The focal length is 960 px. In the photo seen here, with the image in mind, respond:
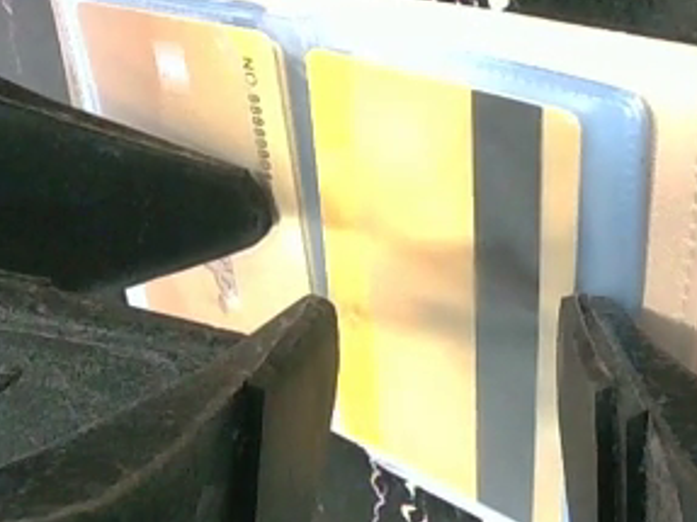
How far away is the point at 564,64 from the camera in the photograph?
5.29 inches

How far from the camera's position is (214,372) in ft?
0.365

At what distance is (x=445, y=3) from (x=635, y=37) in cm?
3.4

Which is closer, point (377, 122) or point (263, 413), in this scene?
point (263, 413)

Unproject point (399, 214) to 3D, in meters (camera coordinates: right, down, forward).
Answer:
(0.009, -0.008, 0.168)

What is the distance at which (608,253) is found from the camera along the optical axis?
140 millimetres

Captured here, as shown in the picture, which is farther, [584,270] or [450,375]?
[450,375]

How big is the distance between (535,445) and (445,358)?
0.023 meters

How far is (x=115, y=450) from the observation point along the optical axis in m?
0.089

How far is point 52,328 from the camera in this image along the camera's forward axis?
132mm

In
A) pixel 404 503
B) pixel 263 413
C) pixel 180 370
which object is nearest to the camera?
pixel 263 413

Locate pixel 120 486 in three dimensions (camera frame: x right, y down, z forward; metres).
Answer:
(-0.017, 0.017, 0.077)

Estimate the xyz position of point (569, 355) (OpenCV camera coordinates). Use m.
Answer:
(0.033, 0.014, 0.139)

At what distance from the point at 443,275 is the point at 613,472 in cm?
6.7

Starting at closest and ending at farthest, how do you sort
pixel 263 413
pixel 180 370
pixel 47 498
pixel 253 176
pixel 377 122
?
pixel 47 498, pixel 263 413, pixel 180 370, pixel 377 122, pixel 253 176

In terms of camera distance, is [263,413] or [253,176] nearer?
[263,413]

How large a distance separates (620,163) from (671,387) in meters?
0.044

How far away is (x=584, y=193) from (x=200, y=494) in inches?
3.04

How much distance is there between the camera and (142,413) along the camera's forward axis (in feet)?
0.325

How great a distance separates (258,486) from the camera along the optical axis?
10.6 cm

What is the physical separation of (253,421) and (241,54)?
9.3 cm

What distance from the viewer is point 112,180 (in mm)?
180

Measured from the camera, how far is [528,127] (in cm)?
14.1
